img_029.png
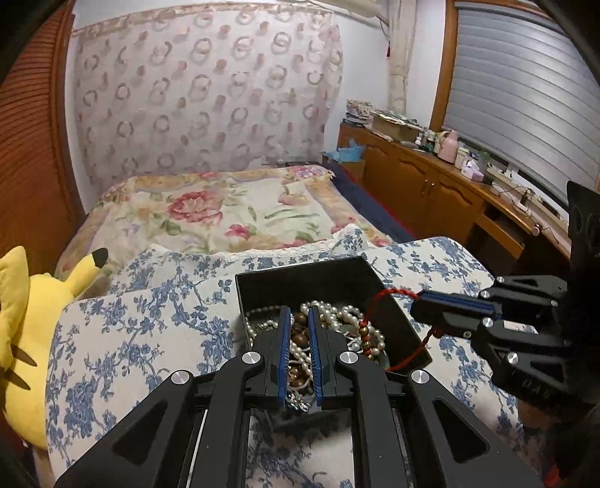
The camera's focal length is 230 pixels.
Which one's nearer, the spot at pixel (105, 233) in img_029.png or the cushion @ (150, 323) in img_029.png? The cushion @ (150, 323) in img_029.png
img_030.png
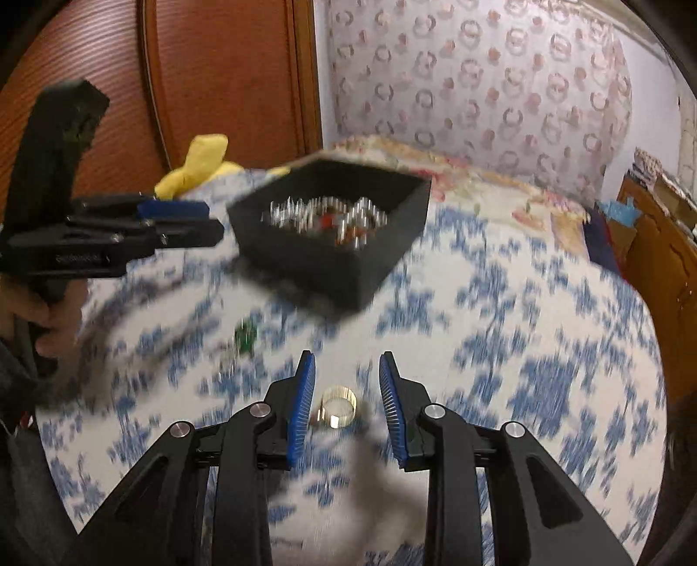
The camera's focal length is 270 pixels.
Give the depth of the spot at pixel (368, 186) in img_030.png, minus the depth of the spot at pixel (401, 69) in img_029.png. -3.8 ft
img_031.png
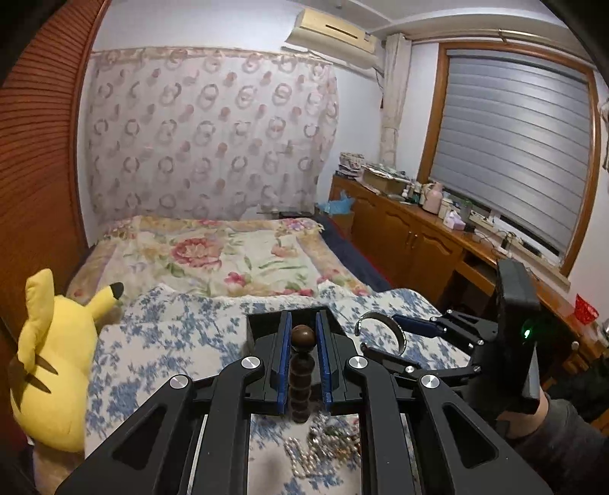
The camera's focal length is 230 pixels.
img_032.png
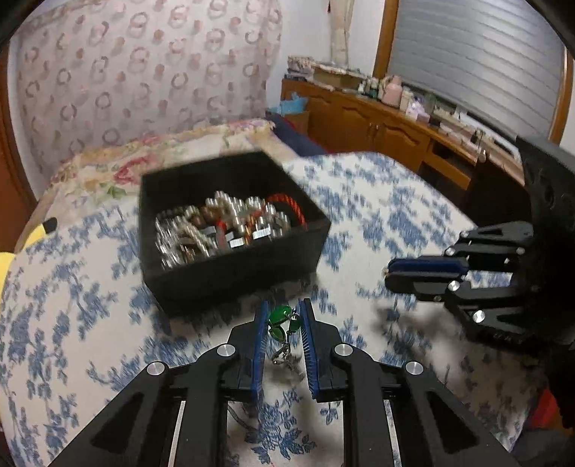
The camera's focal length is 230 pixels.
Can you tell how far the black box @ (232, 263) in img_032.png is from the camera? 0.4 ft
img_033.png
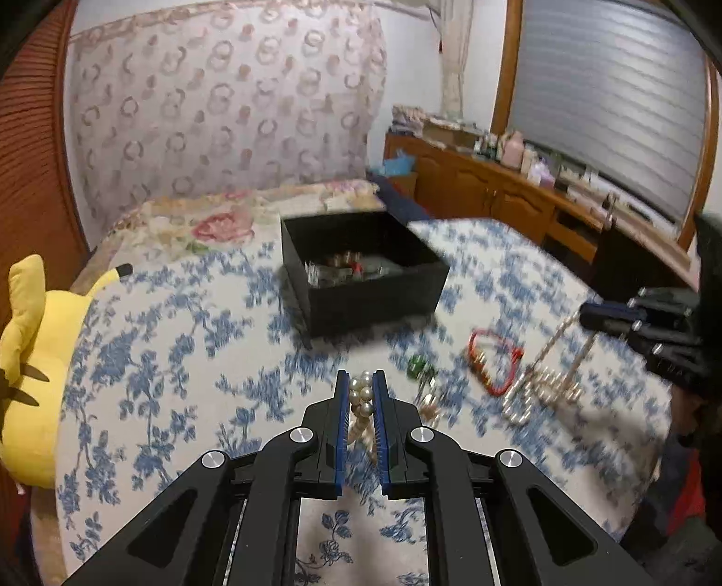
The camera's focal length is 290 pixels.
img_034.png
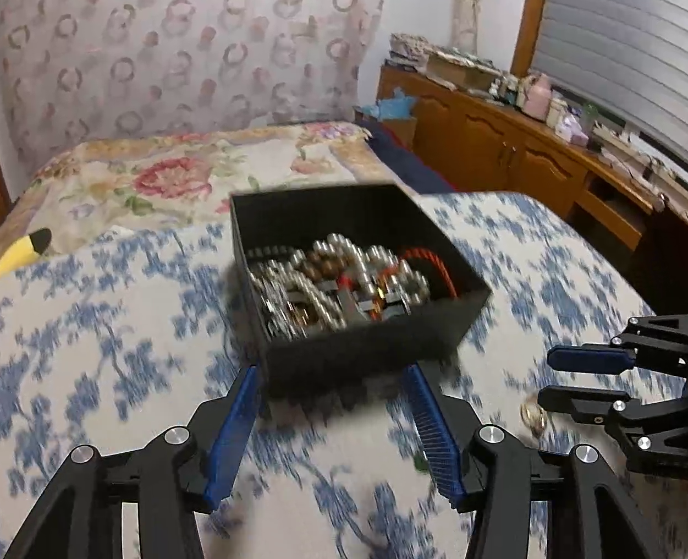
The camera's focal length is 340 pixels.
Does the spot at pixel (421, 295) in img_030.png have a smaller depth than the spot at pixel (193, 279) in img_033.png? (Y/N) Y
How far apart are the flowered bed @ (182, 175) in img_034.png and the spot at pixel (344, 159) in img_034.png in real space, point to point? 1.8 ft
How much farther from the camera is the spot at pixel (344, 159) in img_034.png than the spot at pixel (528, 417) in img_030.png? 3.2 ft
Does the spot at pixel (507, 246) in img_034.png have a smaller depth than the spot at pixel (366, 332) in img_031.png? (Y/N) Y
